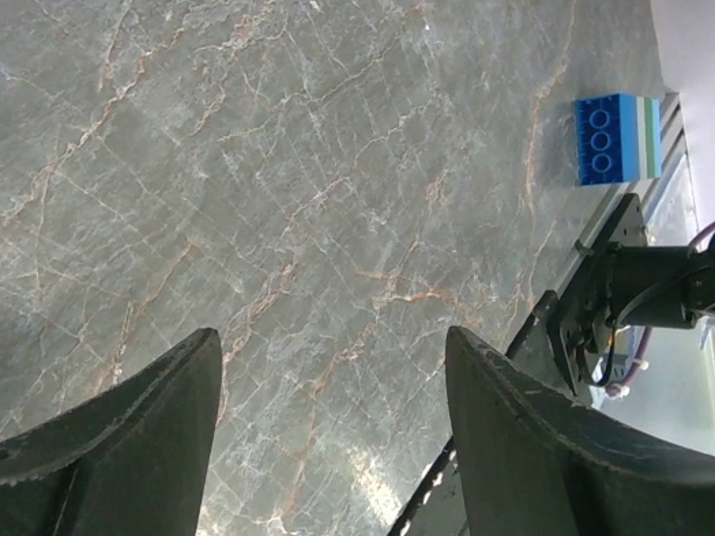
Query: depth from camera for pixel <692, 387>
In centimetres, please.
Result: 70.3
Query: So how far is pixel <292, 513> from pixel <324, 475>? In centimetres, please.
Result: 2.1
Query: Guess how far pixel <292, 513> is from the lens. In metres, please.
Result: 0.234
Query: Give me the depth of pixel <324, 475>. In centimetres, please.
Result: 24.8
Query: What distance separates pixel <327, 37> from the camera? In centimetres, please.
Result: 24.5
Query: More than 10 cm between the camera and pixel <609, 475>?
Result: no
